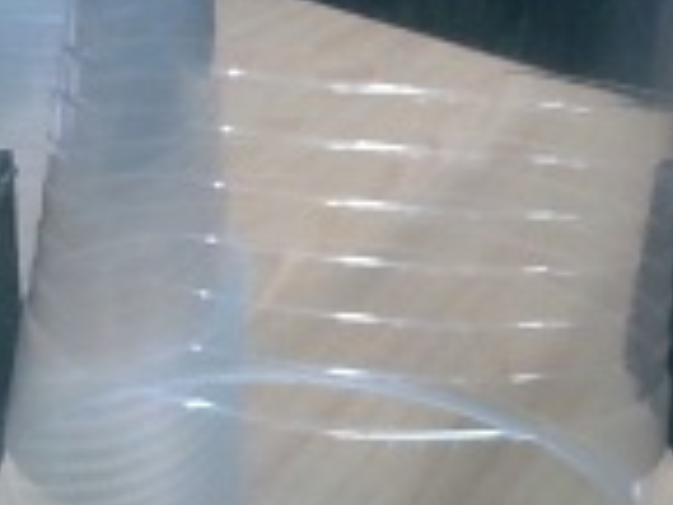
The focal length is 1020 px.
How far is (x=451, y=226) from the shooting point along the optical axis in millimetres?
74

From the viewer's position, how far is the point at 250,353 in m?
0.073

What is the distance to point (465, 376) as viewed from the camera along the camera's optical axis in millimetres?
75

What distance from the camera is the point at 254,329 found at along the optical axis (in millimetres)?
73

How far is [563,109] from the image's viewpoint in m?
0.074

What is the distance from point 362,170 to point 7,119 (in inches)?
3.92

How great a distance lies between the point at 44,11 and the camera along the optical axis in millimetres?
147

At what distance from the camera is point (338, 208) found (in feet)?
0.239

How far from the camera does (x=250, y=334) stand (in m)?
0.073

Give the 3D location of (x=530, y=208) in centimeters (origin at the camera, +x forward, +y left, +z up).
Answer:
(7.4, -1.4, 0.3)

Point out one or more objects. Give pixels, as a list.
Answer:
- single clear cup [371,287]

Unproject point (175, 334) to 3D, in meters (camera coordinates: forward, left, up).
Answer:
(0.074, 0.012, -0.006)
